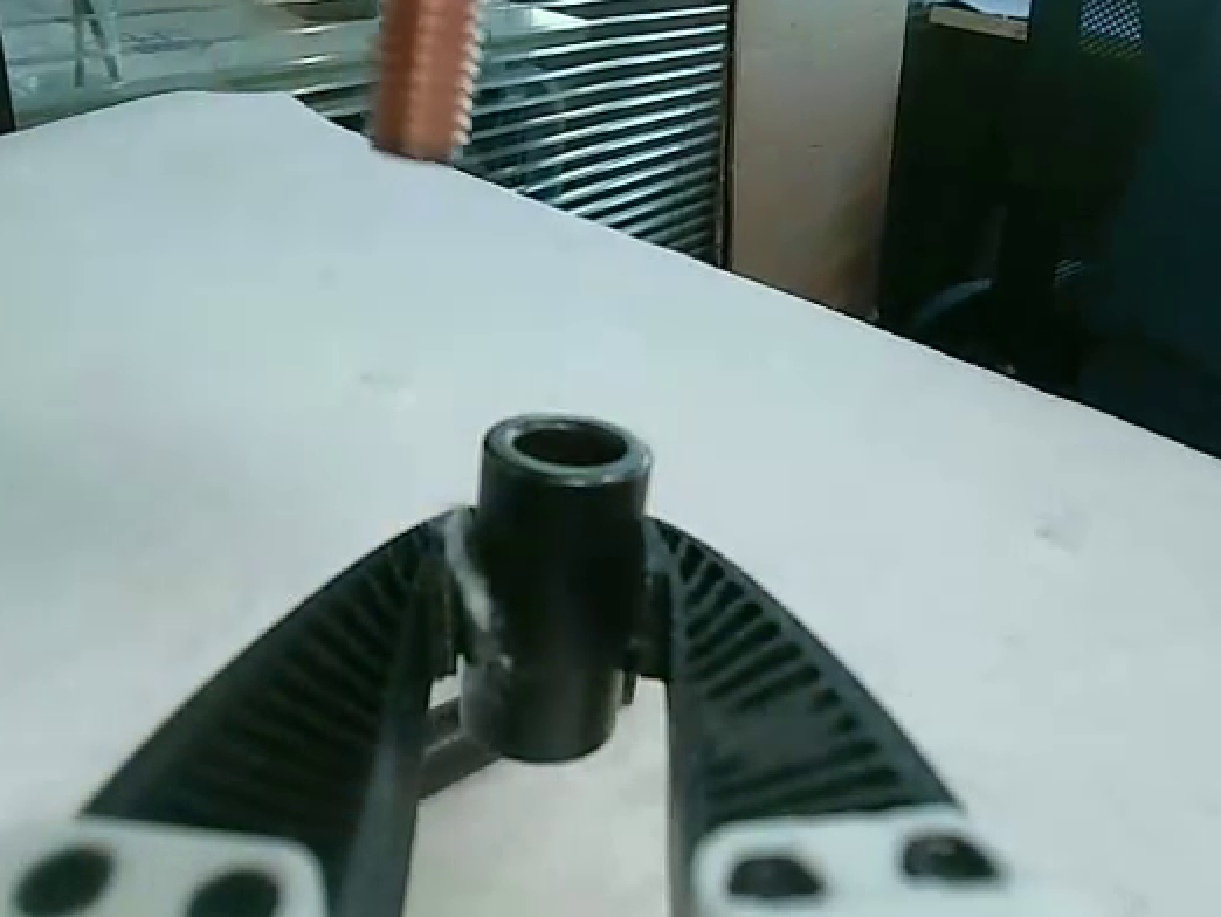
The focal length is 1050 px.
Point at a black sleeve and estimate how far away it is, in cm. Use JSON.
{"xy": [562, 581], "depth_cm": 11.9}
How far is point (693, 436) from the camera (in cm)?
38.5
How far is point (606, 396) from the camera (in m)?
0.402
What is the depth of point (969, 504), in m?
0.364
